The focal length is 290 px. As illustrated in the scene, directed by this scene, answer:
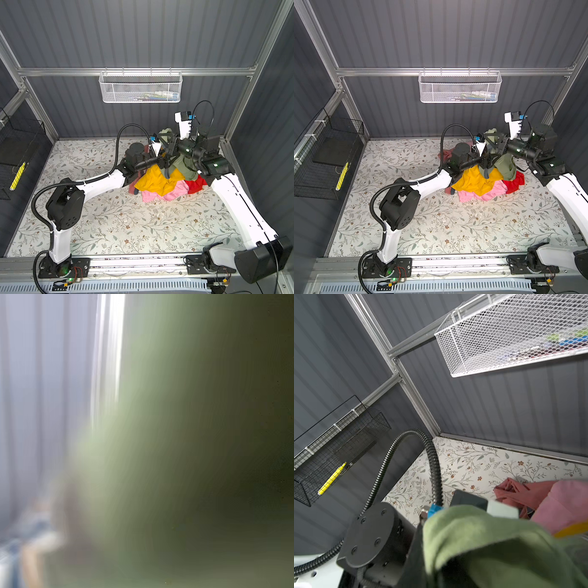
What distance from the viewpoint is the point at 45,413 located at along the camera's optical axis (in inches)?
21.60

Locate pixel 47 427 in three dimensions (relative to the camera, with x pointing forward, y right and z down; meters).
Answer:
(0.562, -0.177, -0.019)

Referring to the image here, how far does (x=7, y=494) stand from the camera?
0.529 m

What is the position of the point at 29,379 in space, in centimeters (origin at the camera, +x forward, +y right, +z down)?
(49.9, -18.2, -8.6)

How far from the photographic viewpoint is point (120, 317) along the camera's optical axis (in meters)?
0.561

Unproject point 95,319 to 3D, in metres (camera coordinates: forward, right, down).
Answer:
(0.580, -0.089, -0.205)

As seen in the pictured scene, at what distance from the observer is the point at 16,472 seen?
1.745 ft

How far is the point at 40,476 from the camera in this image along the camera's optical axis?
581mm

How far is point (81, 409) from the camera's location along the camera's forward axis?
62.4 cm

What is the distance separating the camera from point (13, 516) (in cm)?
55.3

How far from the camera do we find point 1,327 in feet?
1.447

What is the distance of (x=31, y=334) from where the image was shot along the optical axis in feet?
1.576
